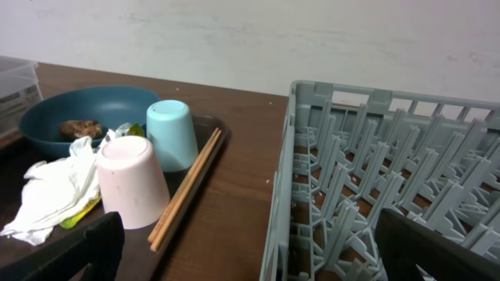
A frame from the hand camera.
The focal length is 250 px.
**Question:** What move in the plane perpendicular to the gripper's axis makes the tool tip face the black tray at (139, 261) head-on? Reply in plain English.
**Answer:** Roughly 10.9 centimetres left and 14.5 centimetres down.

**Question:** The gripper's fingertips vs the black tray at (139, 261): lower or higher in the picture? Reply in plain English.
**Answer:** The gripper's fingertips are higher in the picture.

